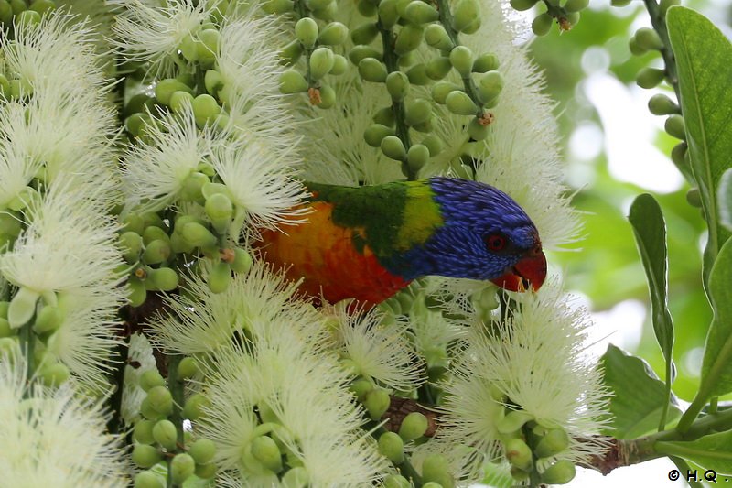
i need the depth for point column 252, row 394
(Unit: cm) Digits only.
46.0
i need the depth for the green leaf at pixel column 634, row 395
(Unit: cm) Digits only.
61.3
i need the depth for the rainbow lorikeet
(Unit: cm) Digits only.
56.0
